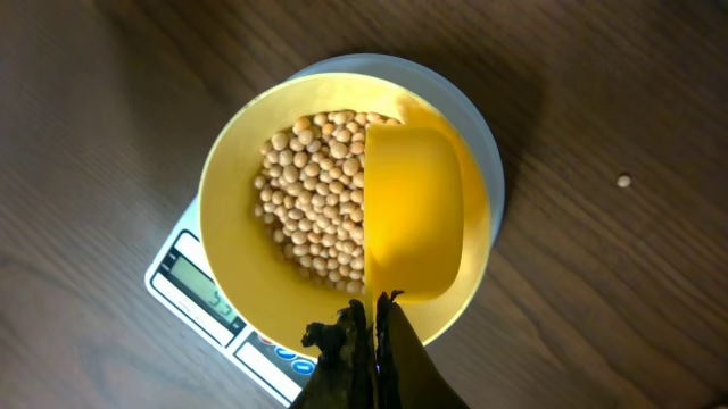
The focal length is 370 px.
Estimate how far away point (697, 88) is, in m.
0.194
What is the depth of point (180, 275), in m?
0.236
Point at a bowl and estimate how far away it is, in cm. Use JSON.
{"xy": [276, 301], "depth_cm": 17.4}
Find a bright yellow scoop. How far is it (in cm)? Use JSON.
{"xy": [413, 192], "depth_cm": 11.2}
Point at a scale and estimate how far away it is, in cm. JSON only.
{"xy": [178, 277], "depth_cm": 23.6}
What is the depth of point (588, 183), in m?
0.210
